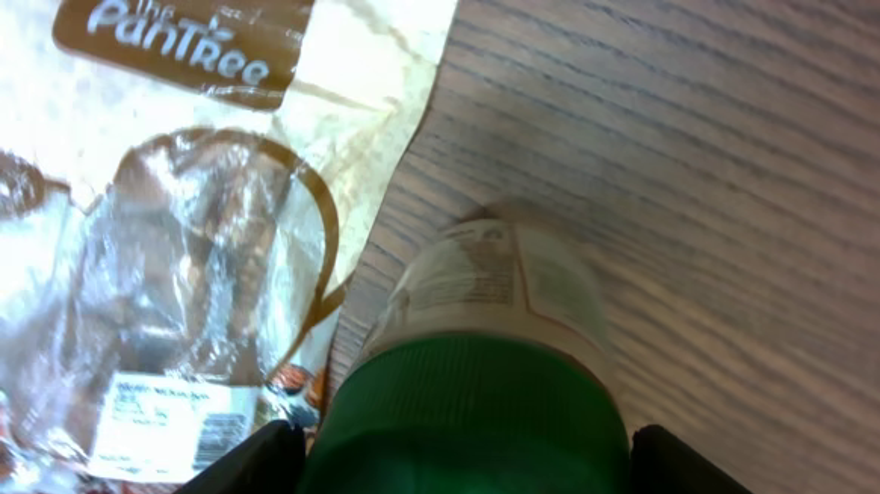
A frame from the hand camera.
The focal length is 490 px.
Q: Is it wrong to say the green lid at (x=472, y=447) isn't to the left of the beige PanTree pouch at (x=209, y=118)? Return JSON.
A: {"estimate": "no"}
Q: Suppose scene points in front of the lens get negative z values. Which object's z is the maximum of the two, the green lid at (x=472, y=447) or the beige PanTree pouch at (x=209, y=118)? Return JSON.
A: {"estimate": "the green lid"}
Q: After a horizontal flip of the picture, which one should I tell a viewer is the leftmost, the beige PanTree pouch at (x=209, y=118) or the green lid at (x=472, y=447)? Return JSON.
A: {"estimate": "the green lid"}
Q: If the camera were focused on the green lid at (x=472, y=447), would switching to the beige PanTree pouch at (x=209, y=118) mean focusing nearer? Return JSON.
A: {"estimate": "no"}
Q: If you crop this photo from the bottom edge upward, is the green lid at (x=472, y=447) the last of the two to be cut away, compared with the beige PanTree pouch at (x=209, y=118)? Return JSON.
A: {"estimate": "no"}
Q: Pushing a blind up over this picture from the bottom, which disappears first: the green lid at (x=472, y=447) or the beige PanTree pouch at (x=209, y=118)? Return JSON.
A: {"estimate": "the green lid"}
